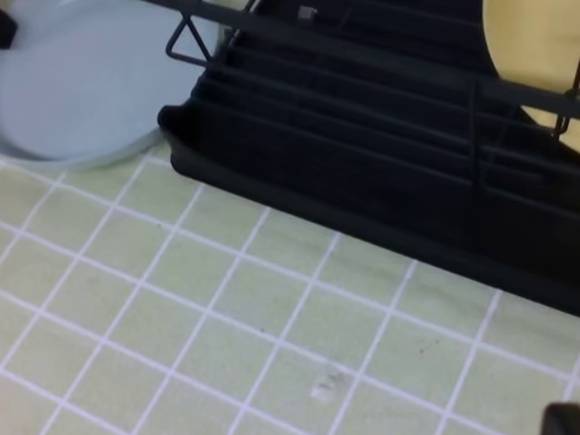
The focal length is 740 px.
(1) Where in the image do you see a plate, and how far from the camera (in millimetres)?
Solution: (72, 67), 568 millimetres
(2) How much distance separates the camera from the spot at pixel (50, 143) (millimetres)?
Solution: 536 millimetres.
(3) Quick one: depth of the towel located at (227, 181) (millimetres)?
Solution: Towel not visible.
